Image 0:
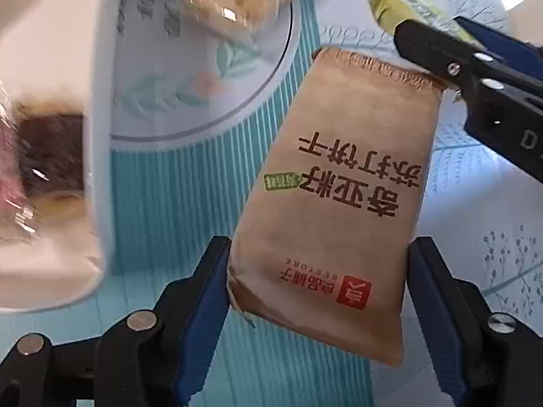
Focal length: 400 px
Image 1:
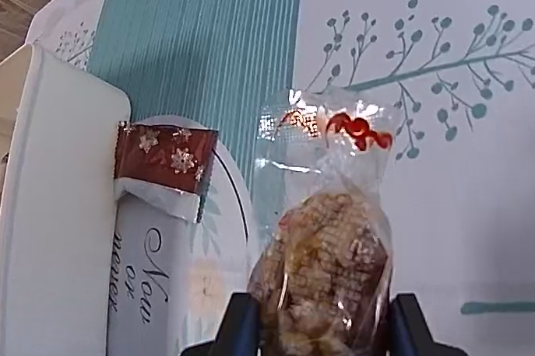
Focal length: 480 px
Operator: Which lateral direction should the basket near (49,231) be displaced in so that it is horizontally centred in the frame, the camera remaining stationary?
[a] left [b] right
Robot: [b] right
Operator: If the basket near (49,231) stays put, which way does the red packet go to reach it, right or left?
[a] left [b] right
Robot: [a] left
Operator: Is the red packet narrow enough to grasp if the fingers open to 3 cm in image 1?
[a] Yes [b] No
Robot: [b] No
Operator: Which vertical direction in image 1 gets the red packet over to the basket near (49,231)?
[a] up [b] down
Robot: [b] down
